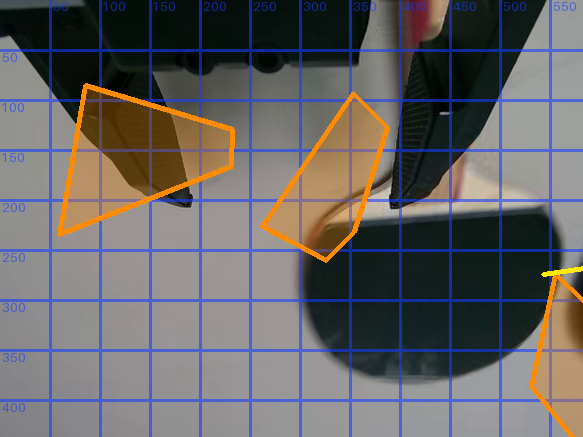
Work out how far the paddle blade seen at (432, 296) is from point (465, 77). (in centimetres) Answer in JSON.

{"estimate_cm": 17.9}

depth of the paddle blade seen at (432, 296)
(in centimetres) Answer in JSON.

{"estimate_cm": 22.7}

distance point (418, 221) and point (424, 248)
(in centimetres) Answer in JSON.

{"estimate_cm": 1.9}

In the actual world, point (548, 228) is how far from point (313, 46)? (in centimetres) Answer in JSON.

{"estimate_cm": 20.9}

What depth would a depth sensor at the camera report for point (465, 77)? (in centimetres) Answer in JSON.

{"estimate_cm": 7.5}

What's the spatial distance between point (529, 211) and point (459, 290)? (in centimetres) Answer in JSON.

{"estimate_cm": 6.3}

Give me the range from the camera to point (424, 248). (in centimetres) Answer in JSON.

{"estimate_cm": 21.3}

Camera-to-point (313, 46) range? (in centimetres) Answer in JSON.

{"estimate_cm": 6.1}

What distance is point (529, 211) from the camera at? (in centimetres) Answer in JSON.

{"estimate_cm": 20.4}

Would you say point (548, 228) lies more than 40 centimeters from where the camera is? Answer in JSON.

{"estimate": false}

